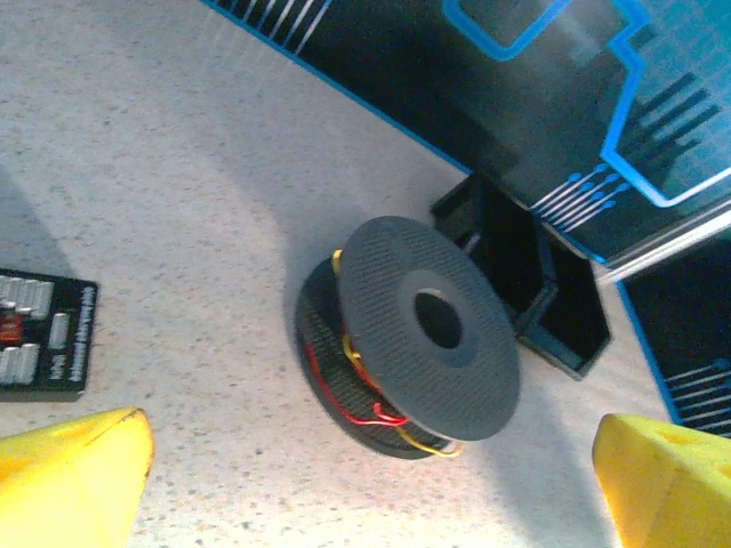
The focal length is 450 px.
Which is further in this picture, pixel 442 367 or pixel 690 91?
pixel 690 91

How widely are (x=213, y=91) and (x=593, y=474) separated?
0.591 metres

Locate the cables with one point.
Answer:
(383,418)

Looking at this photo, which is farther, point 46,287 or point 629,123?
point 629,123

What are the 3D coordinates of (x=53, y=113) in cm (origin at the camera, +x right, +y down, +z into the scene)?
(-22.6, -11.6, 31.8)

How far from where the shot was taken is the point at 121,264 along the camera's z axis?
0.295 metres

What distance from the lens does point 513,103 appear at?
0.656 metres

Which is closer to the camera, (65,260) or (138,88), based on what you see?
(65,260)

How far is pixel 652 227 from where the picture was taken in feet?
2.890

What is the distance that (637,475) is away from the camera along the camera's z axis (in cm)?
8.0

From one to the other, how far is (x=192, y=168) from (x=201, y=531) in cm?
27.0

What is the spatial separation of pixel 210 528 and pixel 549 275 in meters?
0.421

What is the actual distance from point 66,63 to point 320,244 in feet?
0.817

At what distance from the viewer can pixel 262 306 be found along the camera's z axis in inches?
13.67

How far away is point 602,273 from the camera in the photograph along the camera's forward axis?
0.879 metres

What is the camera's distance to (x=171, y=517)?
242 mm

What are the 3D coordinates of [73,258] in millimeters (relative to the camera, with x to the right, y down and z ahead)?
(-184, -9, 278)

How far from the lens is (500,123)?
684mm
